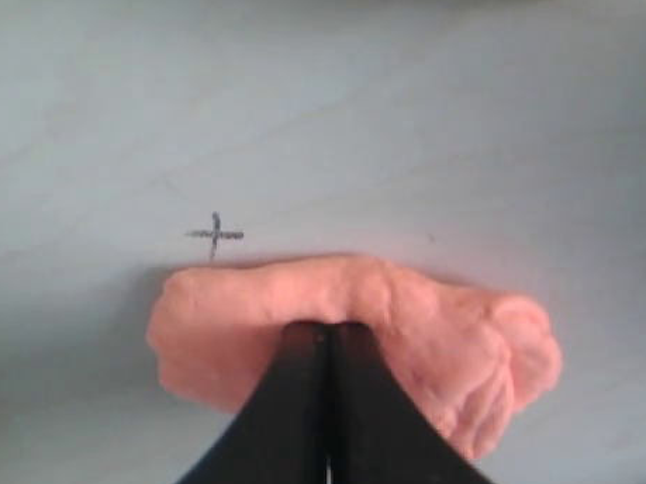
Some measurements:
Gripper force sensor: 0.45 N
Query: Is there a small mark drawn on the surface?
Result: Yes, there is.
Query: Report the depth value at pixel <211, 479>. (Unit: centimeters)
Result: Pixel <211, 479> sits about 7.4 centimeters away.
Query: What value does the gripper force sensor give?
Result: 0.45 N
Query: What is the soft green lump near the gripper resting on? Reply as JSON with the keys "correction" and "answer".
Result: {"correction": "The lump is pinkish-orange, not green.", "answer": "a pale grey surface"}
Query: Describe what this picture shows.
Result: A dark gripper is over a soft, lumpy, salmon-coloured mass on a pale grey surface, with a hand-drawn plus sign next to it.
